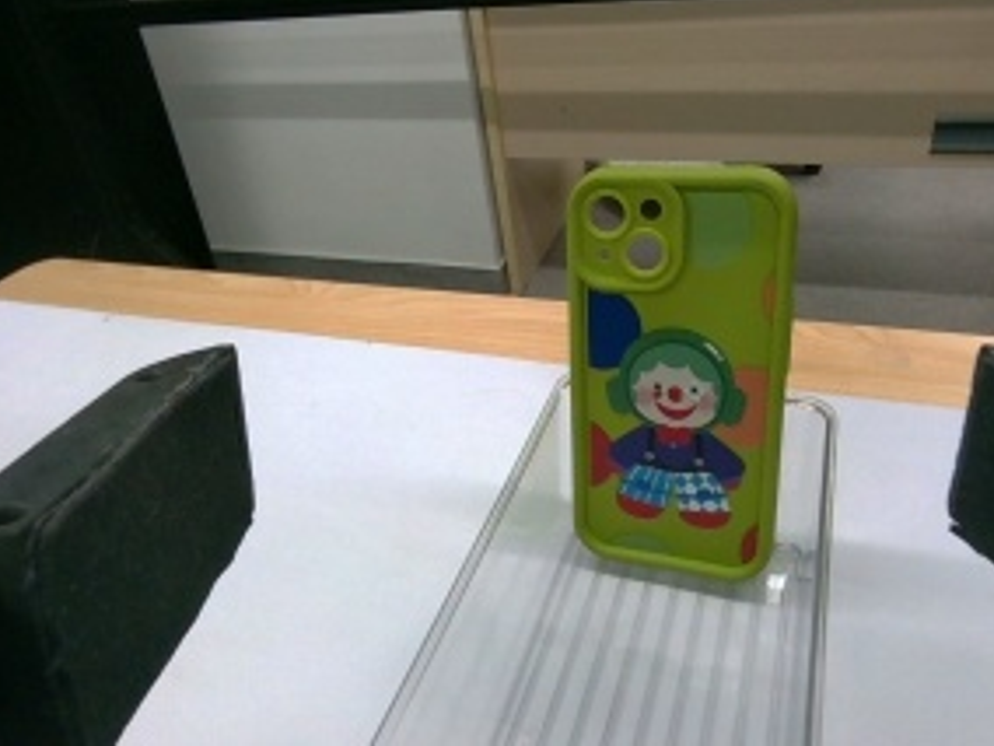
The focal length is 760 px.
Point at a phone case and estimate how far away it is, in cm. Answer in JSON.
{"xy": [677, 229], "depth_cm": 24.9}
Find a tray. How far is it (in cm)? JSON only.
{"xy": [586, 649], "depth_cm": 27.4}
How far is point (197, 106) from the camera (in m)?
1.705
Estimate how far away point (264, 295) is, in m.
0.571
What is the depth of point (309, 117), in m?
1.623
